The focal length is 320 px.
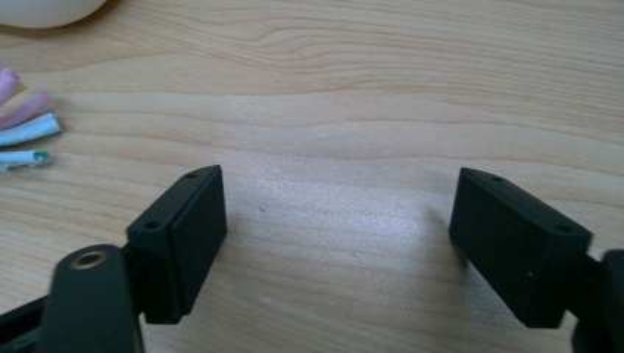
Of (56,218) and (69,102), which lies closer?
(56,218)

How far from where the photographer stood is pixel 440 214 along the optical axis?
0.106 m

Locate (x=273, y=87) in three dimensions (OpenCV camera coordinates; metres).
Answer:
(-0.016, -0.036, 0.130)

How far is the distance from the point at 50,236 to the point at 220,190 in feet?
0.206

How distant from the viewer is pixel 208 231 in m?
0.079

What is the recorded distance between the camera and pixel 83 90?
0.129 meters

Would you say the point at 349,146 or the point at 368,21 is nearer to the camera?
the point at 349,146

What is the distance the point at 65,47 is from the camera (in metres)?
0.140

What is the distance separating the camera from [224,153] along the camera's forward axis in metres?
0.116

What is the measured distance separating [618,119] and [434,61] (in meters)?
0.073

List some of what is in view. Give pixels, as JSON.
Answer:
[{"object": "tassel strands", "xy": [24, 133]}]

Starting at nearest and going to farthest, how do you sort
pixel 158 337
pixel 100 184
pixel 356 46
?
pixel 158 337, pixel 100 184, pixel 356 46

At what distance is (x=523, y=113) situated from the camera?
125mm

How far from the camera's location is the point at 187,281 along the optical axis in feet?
0.223

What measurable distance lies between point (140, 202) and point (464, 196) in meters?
0.101

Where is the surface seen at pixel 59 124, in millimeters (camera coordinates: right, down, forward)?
(-96, -20, 121)

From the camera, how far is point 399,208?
0.107 meters
